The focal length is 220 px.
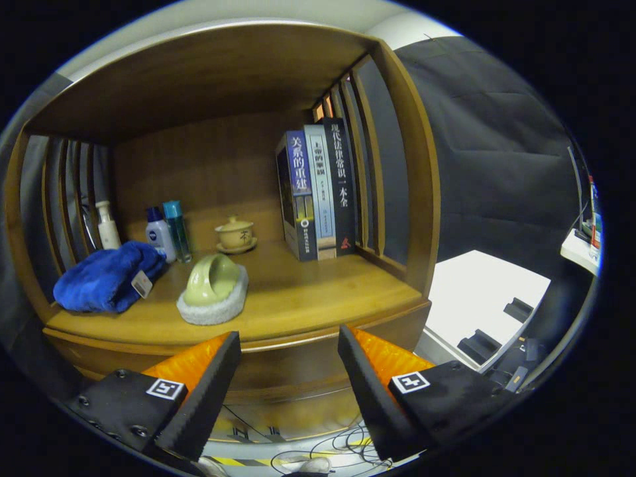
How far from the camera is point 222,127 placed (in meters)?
0.431

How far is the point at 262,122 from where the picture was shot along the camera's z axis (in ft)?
1.496

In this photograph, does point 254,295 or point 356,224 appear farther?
point 356,224

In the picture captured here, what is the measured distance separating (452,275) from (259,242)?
552mm

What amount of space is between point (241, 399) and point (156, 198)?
529 millimetres

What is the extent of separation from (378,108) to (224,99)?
2.367 feet

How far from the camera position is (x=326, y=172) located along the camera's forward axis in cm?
33.7

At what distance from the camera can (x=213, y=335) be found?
175 mm

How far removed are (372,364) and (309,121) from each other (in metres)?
0.577

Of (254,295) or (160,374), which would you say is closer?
(160,374)

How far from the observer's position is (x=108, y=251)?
10.73 inches

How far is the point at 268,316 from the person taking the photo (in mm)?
212

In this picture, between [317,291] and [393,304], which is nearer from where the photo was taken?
[393,304]

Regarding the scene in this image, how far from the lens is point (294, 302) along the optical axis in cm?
23.9

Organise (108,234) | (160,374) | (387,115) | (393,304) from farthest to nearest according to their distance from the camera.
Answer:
1. (387,115)
2. (108,234)
3. (393,304)
4. (160,374)

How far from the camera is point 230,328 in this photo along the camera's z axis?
188 mm

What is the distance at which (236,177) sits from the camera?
47.5 cm

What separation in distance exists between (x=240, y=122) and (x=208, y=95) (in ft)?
0.497

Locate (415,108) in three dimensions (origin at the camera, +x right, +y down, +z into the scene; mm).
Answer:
(109, -156, 172)

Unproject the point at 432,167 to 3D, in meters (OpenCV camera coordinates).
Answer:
(0.118, -0.081, 0.186)

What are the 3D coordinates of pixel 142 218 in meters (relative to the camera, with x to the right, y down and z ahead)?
(-0.447, -0.067, 0.422)

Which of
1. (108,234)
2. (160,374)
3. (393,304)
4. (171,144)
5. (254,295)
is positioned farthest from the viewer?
(171,144)

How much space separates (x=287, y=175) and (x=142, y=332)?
0.344 m
